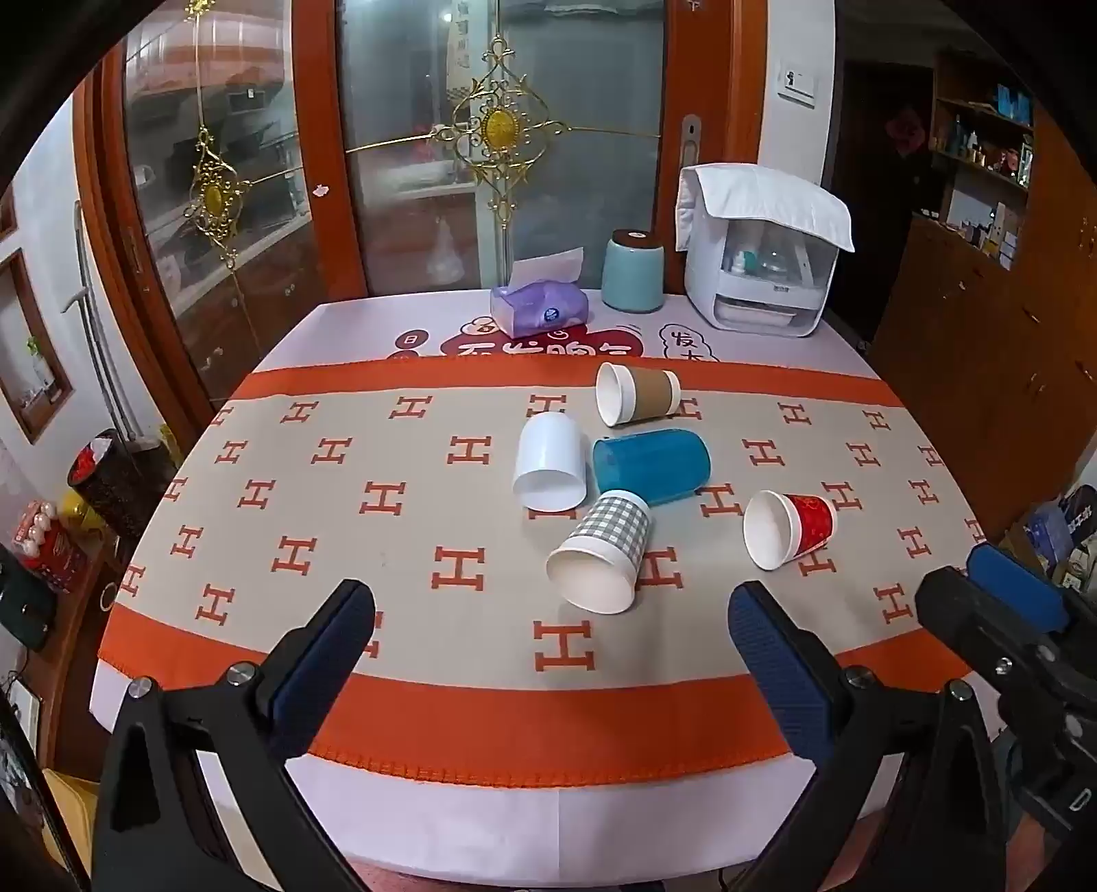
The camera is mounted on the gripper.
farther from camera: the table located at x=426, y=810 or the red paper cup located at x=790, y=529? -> the red paper cup
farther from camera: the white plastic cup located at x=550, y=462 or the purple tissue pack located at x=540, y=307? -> the purple tissue pack
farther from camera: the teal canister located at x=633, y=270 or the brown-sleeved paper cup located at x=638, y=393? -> the teal canister
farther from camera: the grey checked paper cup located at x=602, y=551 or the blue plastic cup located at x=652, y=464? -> the blue plastic cup
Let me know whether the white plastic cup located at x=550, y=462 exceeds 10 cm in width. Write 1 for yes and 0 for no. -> 0
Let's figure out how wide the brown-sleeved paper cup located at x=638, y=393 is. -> 2.5 in
